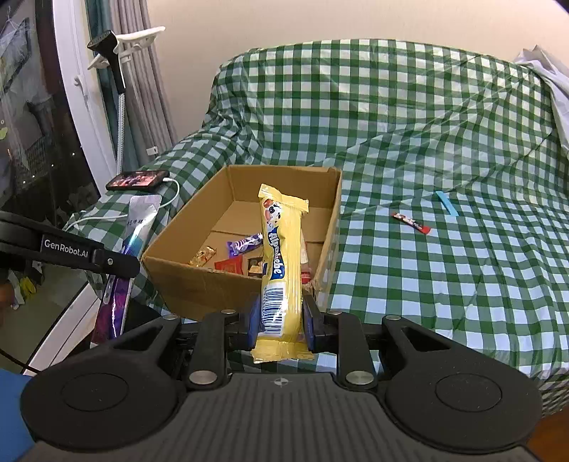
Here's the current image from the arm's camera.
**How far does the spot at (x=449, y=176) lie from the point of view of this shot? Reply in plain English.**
Roughly 63.5 cm from the viewpoint.

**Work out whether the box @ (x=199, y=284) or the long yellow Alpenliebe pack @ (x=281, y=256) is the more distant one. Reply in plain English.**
Probably the box.

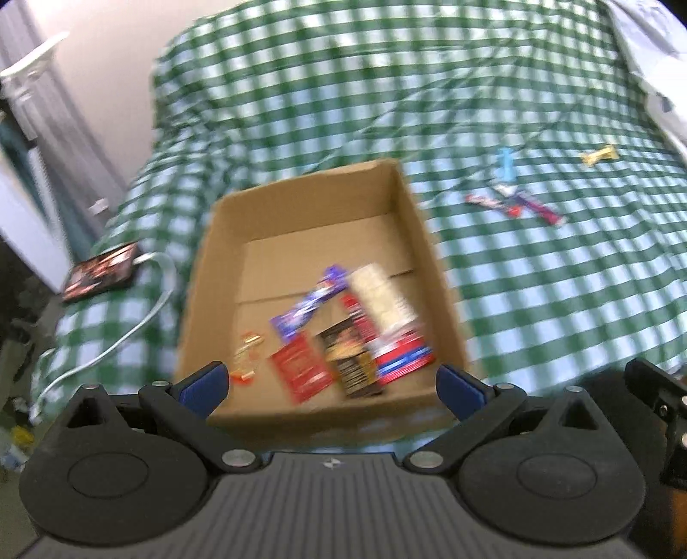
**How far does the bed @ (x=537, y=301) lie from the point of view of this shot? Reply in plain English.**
Roughly 37.1 cm from the viewpoint.

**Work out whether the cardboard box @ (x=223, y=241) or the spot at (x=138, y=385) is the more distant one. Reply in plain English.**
Probably the cardboard box @ (x=223, y=241).

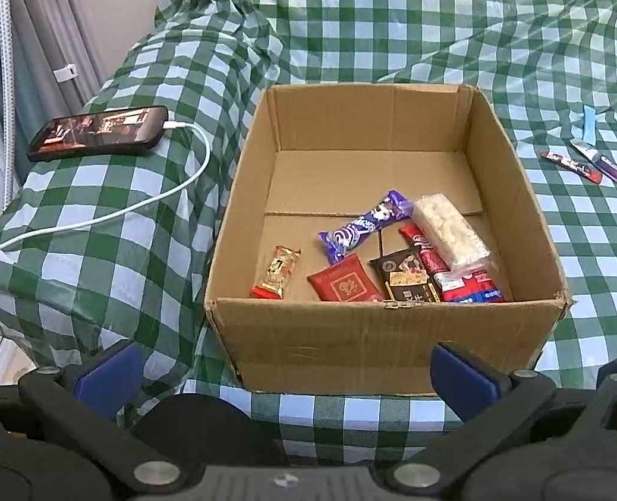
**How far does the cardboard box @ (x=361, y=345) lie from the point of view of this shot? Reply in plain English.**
Roughly 33.1 cm from the viewpoint.

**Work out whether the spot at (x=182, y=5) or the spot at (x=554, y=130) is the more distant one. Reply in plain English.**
Probably the spot at (x=182, y=5).

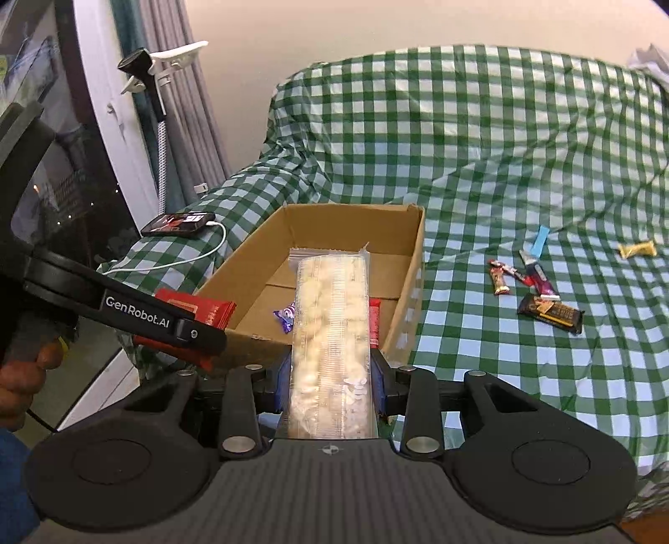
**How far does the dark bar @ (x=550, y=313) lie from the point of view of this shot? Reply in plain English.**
Roughly 39.5 cm from the viewpoint.

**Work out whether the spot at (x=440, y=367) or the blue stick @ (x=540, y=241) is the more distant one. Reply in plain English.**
Probably the blue stick @ (x=540, y=241).

